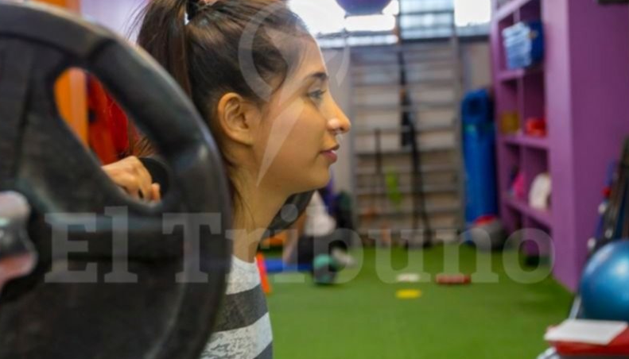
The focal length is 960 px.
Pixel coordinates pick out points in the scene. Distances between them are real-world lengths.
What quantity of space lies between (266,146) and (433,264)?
755 cm

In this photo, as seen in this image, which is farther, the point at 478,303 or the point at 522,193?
the point at 522,193

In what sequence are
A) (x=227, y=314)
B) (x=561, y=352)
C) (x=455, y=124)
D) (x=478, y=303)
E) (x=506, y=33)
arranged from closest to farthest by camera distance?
(x=227, y=314) → (x=561, y=352) → (x=478, y=303) → (x=506, y=33) → (x=455, y=124)

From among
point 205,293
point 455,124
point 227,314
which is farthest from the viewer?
point 455,124

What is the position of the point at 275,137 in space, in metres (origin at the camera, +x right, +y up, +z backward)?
(-0.04, 0.05, -1.11)

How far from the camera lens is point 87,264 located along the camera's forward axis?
0.51m

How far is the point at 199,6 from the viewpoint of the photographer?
3.64 ft

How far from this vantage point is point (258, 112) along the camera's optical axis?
110 centimetres

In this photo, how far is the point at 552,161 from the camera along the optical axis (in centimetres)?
700

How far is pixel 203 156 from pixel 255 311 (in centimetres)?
59

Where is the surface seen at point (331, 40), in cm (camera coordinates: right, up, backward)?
(14, 114, -793)

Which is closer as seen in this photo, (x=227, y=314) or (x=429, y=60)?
(x=227, y=314)

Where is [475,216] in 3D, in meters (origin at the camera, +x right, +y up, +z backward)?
(1.69, -0.39, -10.10)

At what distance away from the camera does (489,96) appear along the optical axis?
9.97 metres

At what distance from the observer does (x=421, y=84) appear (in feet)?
35.0

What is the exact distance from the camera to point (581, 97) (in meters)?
6.20

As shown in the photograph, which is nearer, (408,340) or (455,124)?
(408,340)

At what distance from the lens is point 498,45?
9.54m

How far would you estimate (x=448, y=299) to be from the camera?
672 centimetres

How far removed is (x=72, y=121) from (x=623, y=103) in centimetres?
373

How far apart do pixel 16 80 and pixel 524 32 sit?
713 cm

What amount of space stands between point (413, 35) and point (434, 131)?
3.63 feet

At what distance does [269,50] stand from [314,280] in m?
6.52
